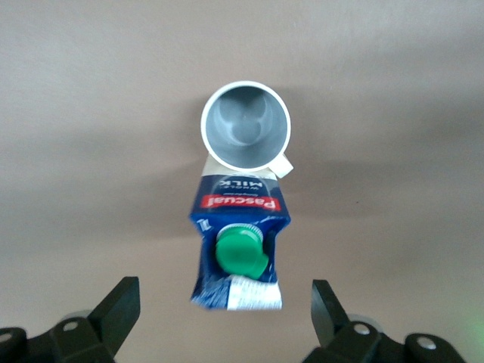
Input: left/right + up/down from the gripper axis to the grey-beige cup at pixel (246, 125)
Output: 0.012 meters to the right; 0.117 meters up.
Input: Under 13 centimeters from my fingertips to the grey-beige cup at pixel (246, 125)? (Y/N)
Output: N.
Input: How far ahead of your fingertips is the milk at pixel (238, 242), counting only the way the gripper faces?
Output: 0.036 meters.
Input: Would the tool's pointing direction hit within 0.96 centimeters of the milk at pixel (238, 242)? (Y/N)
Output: N.
